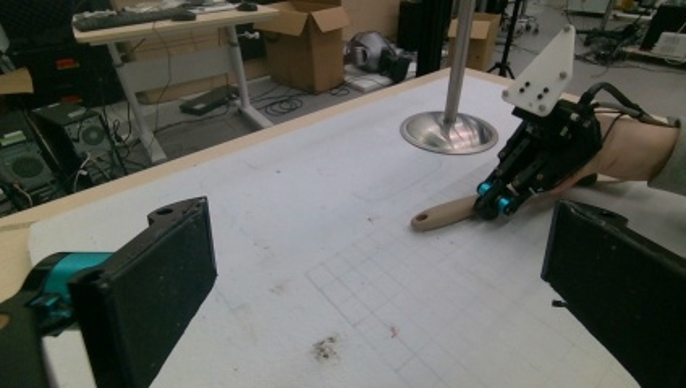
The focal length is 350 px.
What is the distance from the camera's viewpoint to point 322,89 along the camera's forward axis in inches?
93.56

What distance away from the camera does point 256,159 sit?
0.506m

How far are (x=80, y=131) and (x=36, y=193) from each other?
0.282m

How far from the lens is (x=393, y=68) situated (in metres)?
2.444

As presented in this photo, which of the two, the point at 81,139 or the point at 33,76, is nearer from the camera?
the point at 81,139

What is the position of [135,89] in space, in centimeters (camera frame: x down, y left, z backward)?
(-52.2, 104.0, -174.2)

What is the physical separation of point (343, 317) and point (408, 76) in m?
2.443

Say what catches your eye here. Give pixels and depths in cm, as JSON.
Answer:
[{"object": "handle", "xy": [444, 215], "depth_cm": 37.1}]

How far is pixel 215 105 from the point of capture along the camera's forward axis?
218.9cm

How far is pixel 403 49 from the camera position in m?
3.072

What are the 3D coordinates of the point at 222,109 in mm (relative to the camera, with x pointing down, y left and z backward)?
(-538, 766, -2220)

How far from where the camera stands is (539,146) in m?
0.353

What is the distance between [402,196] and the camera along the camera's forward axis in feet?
1.392

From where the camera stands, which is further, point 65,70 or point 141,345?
point 65,70

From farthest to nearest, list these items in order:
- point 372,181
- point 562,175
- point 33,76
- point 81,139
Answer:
point 33,76
point 81,139
point 372,181
point 562,175

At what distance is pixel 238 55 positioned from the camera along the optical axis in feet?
6.323

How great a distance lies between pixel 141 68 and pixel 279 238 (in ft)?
5.801

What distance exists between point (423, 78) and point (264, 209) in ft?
1.729
